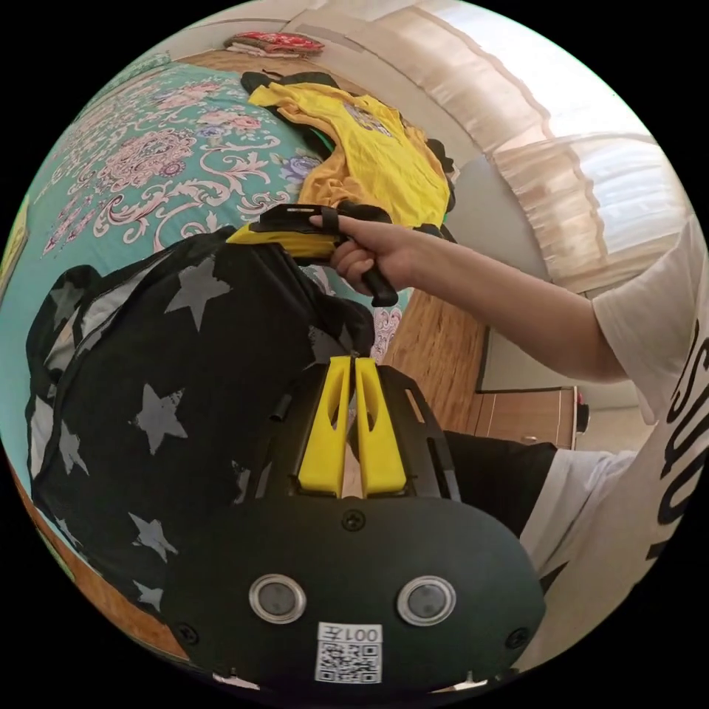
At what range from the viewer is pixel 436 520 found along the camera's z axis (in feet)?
0.147

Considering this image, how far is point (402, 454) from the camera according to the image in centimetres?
7.1

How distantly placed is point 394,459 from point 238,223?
39.3 centimetres

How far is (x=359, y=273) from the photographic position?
20.6 centimetres

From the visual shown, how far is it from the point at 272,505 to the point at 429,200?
81.3 centimetres

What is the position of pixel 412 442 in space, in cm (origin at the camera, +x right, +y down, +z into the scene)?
(2.0, 3.1, 7.5)

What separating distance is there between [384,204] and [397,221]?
0.055 meters

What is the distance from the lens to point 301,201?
13.16 inches

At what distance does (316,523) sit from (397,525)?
0.022 meters

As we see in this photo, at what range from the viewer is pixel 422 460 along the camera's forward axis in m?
0.068

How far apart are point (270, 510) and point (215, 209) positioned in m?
0.418

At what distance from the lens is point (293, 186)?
335 mm

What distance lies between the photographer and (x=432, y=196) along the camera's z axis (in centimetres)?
56.9

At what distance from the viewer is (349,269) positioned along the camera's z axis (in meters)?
0.208

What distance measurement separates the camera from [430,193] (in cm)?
56.3

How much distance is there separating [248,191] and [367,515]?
475mm

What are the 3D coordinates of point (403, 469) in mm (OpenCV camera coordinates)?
(15, 38, 66)

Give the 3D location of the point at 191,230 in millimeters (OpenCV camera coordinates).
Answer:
(-264, -204, 223)
